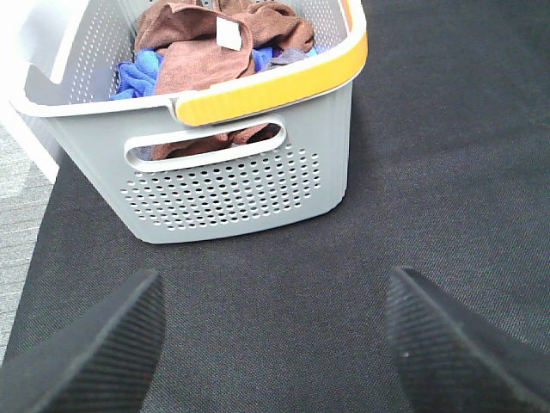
<question>What depth does the camera see the grey basket at (x=241, y=181) at?</question>
<answer>0.364 meters.</answer>
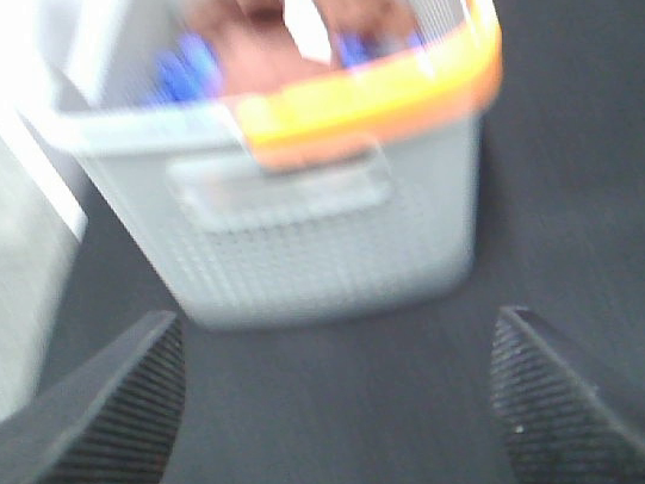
<question>What depth does the camera see the spot at (x=233, y=278) at?</question>
<answer>0.406 meters.</answer>
